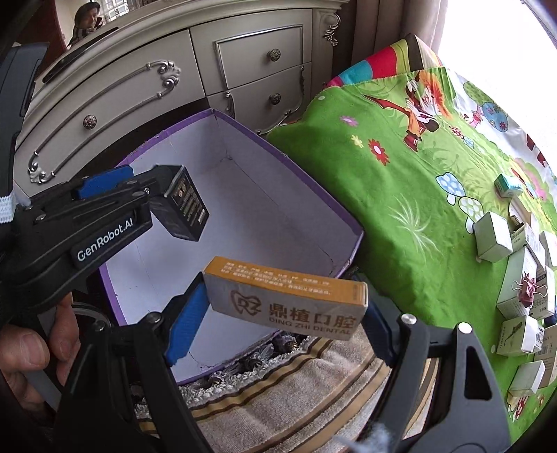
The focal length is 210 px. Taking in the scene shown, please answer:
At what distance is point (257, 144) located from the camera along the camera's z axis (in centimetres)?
26.4

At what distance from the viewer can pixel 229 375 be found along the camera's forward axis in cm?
12.7

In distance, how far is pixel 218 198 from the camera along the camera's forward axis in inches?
13.76

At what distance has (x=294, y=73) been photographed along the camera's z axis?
1.393 ft

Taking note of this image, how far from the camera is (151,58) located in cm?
23.4

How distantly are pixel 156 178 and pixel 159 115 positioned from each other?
300mm

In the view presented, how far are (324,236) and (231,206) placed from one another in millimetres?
163

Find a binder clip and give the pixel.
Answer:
(527, 286)

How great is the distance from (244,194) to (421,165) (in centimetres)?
27.3

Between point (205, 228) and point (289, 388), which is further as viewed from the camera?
point (205, 228)

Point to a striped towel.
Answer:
[279, 401]

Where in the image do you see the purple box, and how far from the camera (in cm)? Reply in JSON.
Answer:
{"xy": [279, 153], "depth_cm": 23.9}

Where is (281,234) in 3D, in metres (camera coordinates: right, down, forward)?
(-0.001, 0.026, 0.308)

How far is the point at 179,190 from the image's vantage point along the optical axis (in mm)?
157

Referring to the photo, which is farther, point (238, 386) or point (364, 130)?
point (364, 130)

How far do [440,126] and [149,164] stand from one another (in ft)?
1.711

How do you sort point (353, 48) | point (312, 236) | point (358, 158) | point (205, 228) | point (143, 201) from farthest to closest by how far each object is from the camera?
point (353, 48), point (205, 228), point (312, 236), point (358, 158), point (143, 201)

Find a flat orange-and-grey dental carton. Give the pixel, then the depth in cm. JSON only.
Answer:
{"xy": [285, 300], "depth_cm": 8.8}

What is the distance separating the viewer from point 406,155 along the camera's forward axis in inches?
9.31

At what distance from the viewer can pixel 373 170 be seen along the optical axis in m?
0.205

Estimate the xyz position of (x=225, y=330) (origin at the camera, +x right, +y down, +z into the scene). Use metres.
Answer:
(-0.074, 0.149, 0.244)

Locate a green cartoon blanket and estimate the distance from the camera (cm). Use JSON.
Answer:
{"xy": [383, 181], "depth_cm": 20.1}
